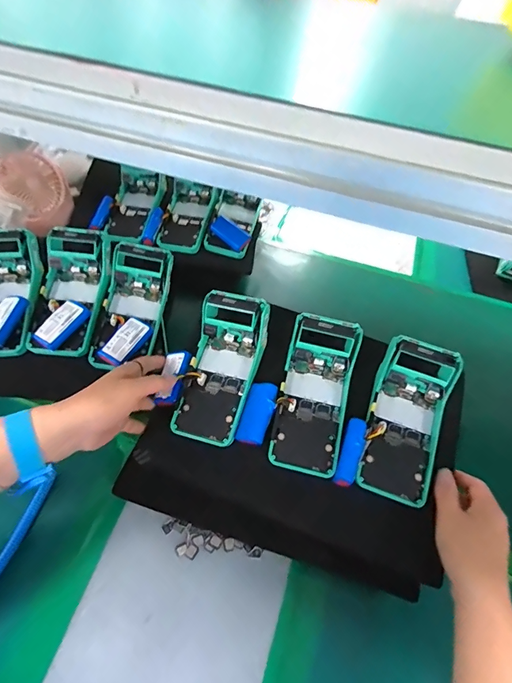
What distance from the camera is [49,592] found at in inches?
16.22

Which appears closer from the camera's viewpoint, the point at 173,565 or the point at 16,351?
the point at 173,565

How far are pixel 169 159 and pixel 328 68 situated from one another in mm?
593

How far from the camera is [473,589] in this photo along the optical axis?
1.133 ft

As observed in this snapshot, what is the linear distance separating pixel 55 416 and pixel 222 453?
216 mm

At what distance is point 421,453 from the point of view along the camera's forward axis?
0.438m

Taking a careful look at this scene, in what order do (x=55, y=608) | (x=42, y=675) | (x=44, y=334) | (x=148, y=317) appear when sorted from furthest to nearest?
(x=148, y=317)
(x=44, y=334)
(x=55, y=608)
(x=42, y=675)

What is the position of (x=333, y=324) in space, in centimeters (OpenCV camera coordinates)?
(8.8, -1.9, 44.7)

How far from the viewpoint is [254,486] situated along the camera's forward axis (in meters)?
0.499

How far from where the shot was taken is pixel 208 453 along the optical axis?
50.5cm

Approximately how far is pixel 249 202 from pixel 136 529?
56.4 cm

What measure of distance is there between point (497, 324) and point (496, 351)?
5.4cm

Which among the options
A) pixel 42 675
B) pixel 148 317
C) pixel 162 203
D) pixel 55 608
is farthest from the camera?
pixel 162 203

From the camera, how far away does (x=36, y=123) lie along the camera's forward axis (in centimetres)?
27.2

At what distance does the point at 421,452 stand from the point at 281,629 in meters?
0.231

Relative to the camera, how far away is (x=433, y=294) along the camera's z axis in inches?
31.77

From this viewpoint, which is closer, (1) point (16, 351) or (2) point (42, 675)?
(2) point (42, 675)

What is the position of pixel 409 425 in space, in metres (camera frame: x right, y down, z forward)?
(0.174, 0.095, 0.453)

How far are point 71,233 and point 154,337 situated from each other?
17.9cm

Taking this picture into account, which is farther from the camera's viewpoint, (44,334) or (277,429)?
(44,334)

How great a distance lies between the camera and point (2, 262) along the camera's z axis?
528 mm

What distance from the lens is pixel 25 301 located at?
509 millimetres

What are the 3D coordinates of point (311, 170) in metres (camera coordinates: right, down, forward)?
(0.034, -0.105, 0.240)
